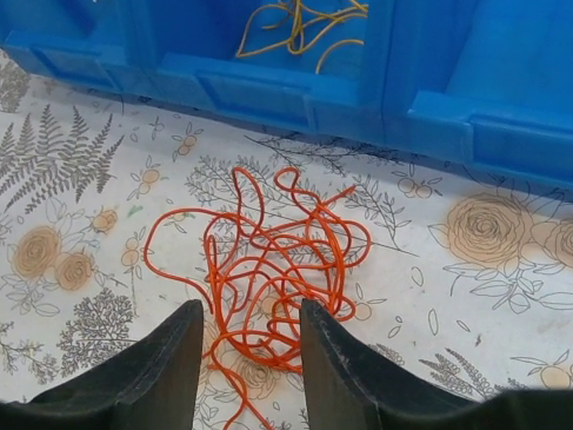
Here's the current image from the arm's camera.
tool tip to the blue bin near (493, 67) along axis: 174 millimeters
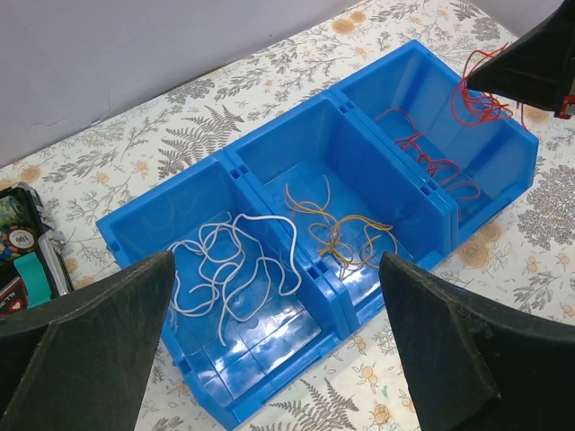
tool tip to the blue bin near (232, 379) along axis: 31 millimeters
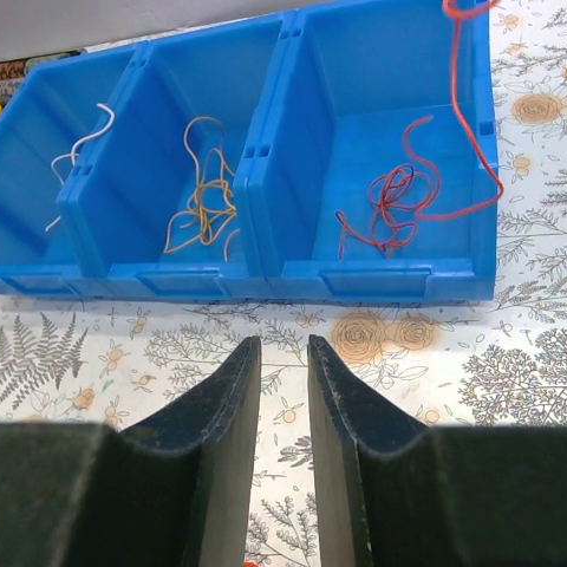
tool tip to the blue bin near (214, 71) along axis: 371 millimeters
